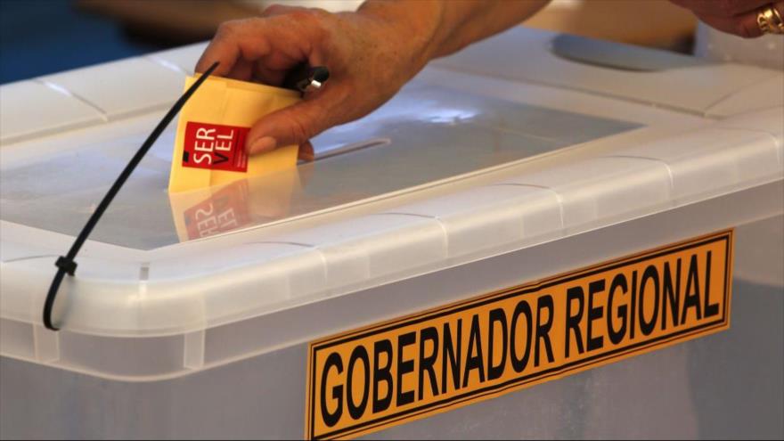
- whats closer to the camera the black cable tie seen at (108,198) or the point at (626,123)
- The black cable tie seen at (108,198).
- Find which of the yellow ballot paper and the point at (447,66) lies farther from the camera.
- The point at (447,66).
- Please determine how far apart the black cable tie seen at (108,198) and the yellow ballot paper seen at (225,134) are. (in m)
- Roughly 0.22 m.
